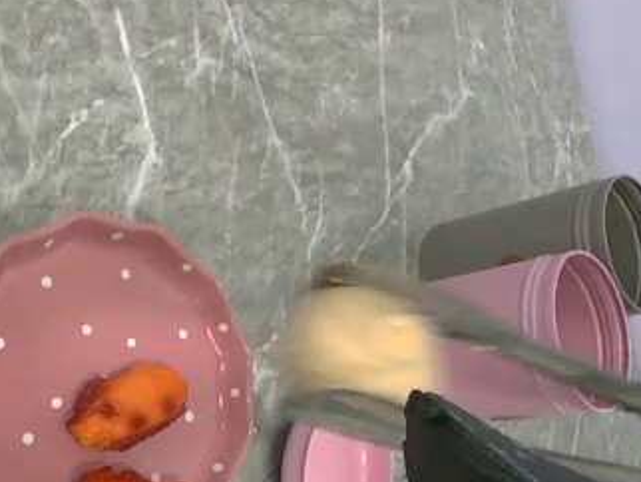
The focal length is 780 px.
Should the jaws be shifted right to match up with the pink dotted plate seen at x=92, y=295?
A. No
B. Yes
A. No
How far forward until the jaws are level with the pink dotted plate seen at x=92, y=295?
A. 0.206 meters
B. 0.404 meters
A. 0.206 meters
